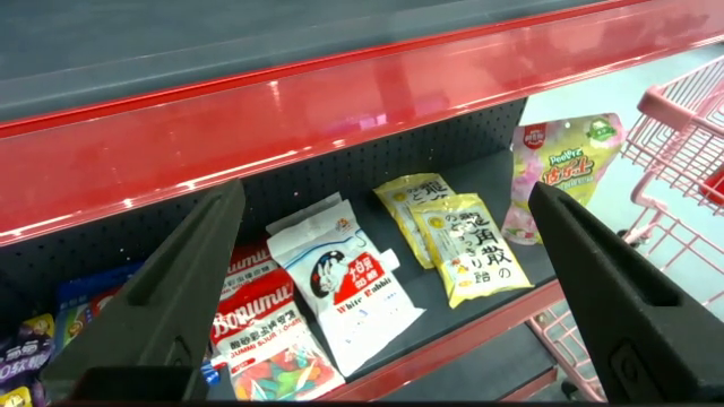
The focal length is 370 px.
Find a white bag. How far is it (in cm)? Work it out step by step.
Position in the image: (322, 249)
Edge pixels: (300, 223), (385, 345)
Size in the image = √((385 - 300)² + (345 - 223)²) = 149 px
Actual size ≈ 21.5 cm
Distance = focal length · actual size / size in the image = 370 · 21.5 / 149 = 53.4 cm
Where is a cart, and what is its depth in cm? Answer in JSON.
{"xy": [674, 145], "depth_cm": 53.6}
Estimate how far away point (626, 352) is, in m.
0.080
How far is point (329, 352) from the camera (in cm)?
49.0
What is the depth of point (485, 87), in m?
0.194
